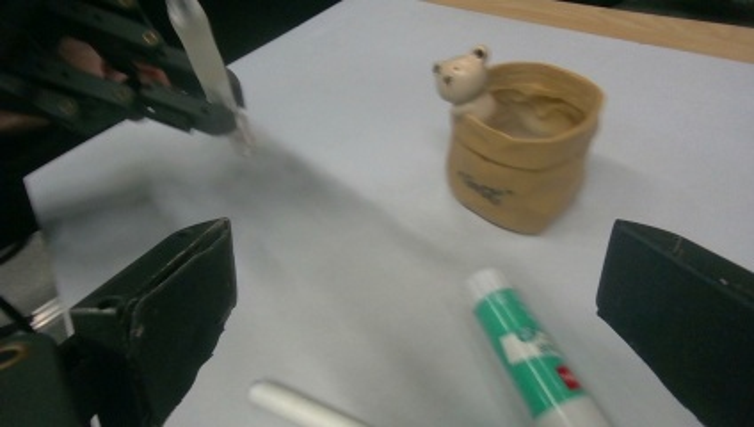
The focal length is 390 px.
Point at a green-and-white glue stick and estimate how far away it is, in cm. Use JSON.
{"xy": [561, 404], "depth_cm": 15.6}
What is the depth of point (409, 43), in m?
0.439
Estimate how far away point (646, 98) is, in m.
0.299
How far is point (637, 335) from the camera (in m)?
0.077
